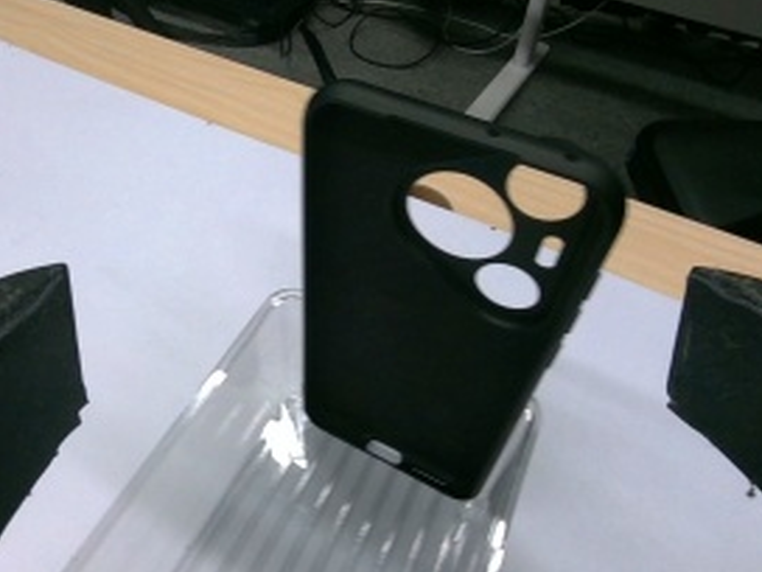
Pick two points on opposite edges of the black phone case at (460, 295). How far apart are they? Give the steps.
Actual size ≈ 7.7 cm
Endpoints: (306, 218), (556, 343)
Size in the image = √((556 - 306)² + (343 - 218)²) = 280 px
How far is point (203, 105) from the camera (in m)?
0.462
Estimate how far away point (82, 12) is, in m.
0.555
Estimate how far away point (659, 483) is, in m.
0.253
